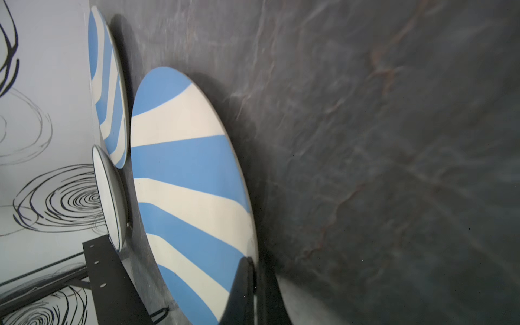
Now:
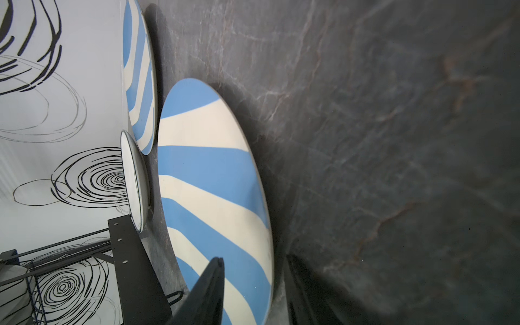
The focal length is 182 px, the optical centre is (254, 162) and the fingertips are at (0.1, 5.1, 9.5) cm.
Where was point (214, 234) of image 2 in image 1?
[195, 232]
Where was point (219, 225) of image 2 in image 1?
[200, 221]
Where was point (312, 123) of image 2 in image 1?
[272, 121]
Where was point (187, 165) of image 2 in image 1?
[163, 163]
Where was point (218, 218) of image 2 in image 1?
[199, 214]
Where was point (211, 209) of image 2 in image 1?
[191, 206]
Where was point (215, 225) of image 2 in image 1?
[196, 222]
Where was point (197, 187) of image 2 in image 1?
[175, 185]
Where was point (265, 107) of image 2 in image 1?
[231, 109]
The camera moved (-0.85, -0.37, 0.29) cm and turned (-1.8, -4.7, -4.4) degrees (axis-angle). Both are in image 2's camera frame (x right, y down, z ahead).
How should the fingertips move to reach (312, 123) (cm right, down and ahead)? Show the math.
In image 1: (272, 121)
Lens distortion: small
Corrected for the turn = (272, 121) rotated by (1.8, 4.7, 4.4) degrees = (291, 117)
Disparity in x = 291 - 312 = -21 px
Pixels from centre = 291 - 254 = 37 px
Depth = (focal length * move right - pixels from centre * move ahead) / disparity = (182 * (-0.85) - 37 * 0.29) / (-21) = (-154.7 - 10.73) / (-21) = -165.43 / (-21) = 7.9 cm
Right of the camera ~ 2.5 cm
Down from the camera ~ -1.5 cm
From the fingertips = (right, down, depth) - fingertips = (2.5, -1.5, 7.9) - (0.1, 5.1, 9.5) = (2.4, -6.6, -1.6) cm
Between the fingers? no
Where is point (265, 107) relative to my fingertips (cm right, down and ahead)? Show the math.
In image 1: (231, 109)
Lens distortion: small
Corrected for the turn = (231, 109) rotated by (1.8, 4.7, 4.4) degrees = (250, 102)
Disparity in x = 250 - 265 = -15 px
Pixels from centre = 250 - 254 = -4 px
Depth = (focal length * move right - pixels from centre * move ahead) / disparity = (182 * (-0.85) - (-4) * 0.29) / (-15) = (-154.7 - (-1.16)) / (-15) = -153.54 / (-15) = 10.2 cm
Right of the camera ~ 0.6 cm
Down from the camera ~ -2.9 cm
From the fingertips = (right, down, depth) - fingertips = (0.6, -2.9, 10.2) - (0.1, 5.1, 9.5) = (0.5, -8.0, 0.7) cm
Between the fingers? no
